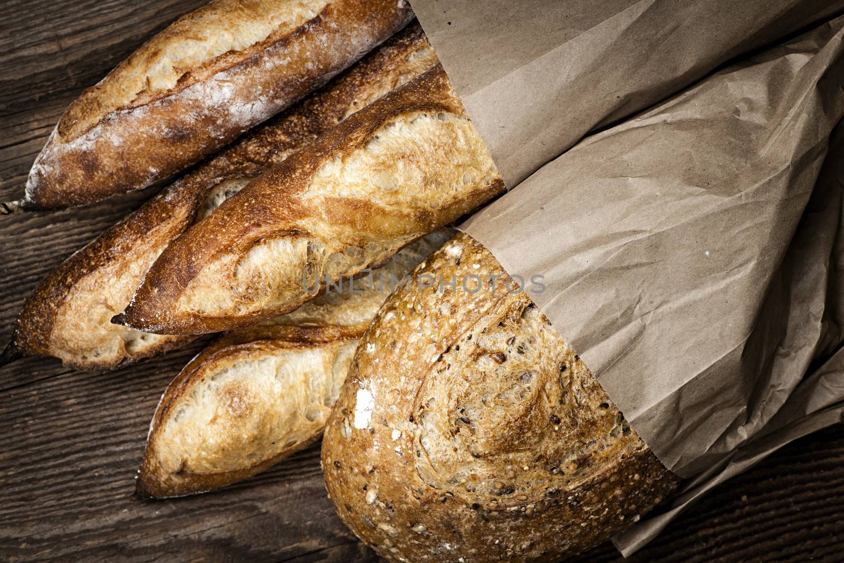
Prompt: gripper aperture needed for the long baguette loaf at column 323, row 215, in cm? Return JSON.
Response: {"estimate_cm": 6.6}

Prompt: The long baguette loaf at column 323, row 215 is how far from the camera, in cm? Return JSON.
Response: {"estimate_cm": 34.3}

